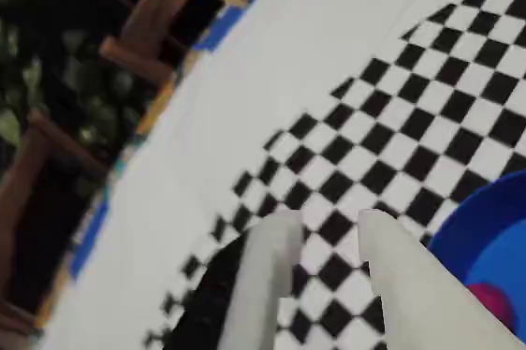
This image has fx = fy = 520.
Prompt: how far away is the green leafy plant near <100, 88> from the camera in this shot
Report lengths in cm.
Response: 93.1 cm

